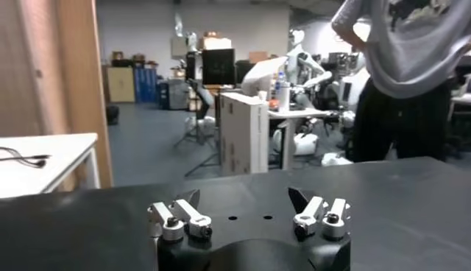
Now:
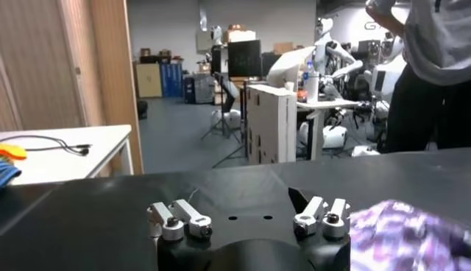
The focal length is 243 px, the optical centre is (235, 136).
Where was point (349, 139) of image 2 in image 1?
[319, 146]
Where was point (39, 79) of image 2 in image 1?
out of view
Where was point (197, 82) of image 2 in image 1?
[172, 87]
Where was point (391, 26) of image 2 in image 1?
[354, 42]
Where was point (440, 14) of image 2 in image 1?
[395, 33]
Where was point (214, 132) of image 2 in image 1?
[188, 139]
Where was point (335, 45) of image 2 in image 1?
[306, 56]
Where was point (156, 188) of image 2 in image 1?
[121, 203]
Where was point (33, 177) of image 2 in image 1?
out of view
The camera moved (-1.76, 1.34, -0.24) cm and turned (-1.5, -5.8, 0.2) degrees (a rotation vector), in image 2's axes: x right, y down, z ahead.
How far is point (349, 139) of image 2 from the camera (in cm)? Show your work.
Same point in image 1: (319, 146)
Lens distortion: small
With the camera's turn undone = (319, 146) rotated by (1.5, 5.8, -0.2) degrees = (348, 140)
Disparity in x = 348 - 349 = -1 px, too small to triangulate
Estimated depth ≈ 325.2 cm
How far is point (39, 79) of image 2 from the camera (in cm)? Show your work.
Same point in image 1: out of view, so can't triangulate
Estimated depth ≈ 160.3 cm
